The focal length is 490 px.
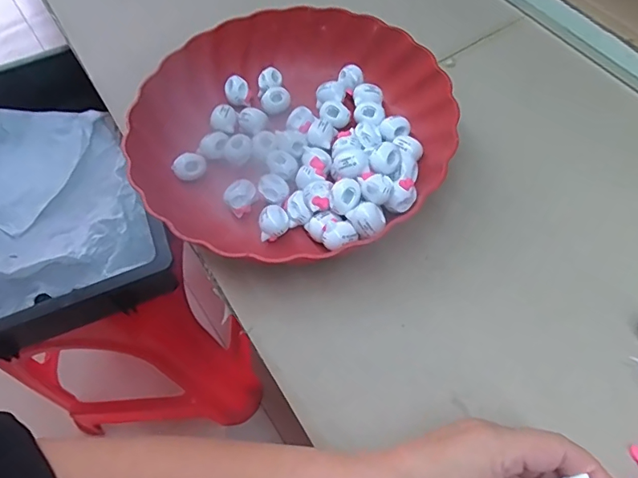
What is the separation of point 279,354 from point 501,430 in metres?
0.145

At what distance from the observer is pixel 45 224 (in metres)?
0.723

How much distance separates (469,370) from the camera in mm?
309

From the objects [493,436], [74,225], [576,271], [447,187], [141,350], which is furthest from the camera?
[141,350]

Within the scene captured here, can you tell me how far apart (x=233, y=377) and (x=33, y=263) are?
1.302ft

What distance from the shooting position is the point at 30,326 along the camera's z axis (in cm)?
58.1

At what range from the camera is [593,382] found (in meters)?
0.299

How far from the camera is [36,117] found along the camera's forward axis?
832mm

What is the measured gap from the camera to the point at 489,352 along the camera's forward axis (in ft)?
1.034

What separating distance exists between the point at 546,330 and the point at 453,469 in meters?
0.142

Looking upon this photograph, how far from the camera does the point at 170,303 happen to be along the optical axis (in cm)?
78.0

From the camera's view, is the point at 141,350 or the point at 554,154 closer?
the point at 554,154

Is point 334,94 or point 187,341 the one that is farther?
point 187,341

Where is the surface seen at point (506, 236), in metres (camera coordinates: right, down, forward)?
(0.140, -0.001, 0.356)

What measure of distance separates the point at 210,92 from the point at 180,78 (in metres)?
0.028

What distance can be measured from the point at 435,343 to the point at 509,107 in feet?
0.729

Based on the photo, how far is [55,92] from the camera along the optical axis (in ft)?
2.954

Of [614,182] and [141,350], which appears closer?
[614,182]

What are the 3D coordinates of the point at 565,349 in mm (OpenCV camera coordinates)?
(162, 73, 313)

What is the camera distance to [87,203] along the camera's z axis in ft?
2.399

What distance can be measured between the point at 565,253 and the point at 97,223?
57.0cm

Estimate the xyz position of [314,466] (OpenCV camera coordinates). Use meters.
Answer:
(-0.002, 0.116, 0.246)

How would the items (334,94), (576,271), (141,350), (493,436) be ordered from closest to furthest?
1. (493,436)
2. (576,271)
3. (334,94)
4. (141,350)
